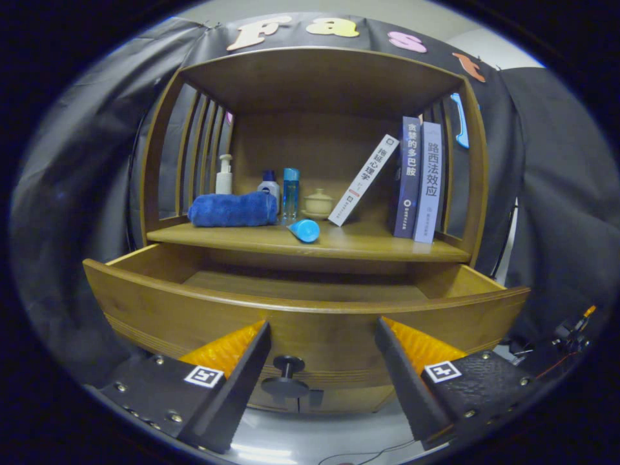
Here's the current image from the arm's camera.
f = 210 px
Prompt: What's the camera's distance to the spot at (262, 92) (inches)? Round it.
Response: 16in

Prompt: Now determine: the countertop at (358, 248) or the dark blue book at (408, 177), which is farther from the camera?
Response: the dark blue book

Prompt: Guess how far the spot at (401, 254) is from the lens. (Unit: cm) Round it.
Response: 27cm

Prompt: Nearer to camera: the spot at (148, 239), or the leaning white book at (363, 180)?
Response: the spot at (148, 239)

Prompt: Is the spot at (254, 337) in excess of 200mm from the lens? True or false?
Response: false

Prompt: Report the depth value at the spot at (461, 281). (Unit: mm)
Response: 260mm

